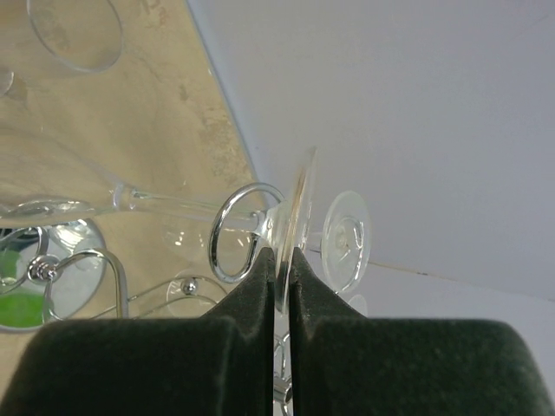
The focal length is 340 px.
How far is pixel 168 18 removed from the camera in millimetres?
476

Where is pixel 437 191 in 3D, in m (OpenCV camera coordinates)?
(0.244, -0.034, 0.536)

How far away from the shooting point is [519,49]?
0.368 metres

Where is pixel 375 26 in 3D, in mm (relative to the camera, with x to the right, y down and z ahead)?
(114, -232, 421)

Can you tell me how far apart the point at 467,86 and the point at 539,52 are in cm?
7.4

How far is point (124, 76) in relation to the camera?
0.435m

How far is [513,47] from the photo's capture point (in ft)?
1.212

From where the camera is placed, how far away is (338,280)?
240 millimetres

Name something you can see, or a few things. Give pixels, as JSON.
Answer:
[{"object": "wine glass rack", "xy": [227, 232]}, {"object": "stem", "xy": [186, 206]}, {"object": "bowl", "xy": [39, 186]}, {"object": "clear wine glass", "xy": [297, 212]}]

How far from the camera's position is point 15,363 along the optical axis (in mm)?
376

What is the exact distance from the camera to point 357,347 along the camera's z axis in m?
0.032

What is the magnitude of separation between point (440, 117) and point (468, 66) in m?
0.073

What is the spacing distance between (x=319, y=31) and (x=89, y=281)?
0.439 m

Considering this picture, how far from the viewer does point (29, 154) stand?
367 mm

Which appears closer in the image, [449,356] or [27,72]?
[449,356]

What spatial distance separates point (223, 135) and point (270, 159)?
0.368 ft

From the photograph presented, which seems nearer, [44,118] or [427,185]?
[44,118]

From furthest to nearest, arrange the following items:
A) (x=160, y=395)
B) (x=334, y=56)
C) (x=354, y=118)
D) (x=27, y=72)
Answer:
(x=354, y=118) → (x=334, y=56) → (x=27, y=72) → (x=160, y=395)
